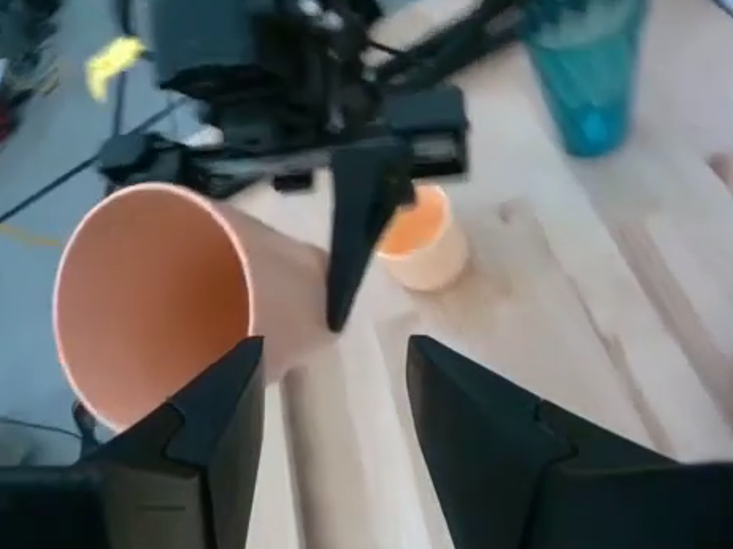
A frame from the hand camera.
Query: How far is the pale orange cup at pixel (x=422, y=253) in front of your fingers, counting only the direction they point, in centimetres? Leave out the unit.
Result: 33.8
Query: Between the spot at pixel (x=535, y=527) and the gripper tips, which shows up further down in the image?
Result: the spot at pixel (x=535, y=527)
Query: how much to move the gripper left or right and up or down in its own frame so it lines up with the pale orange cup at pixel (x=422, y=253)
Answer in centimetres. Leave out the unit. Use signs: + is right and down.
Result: 10.5, 8.3
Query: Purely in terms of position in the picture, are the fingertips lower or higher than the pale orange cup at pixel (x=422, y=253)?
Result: lower
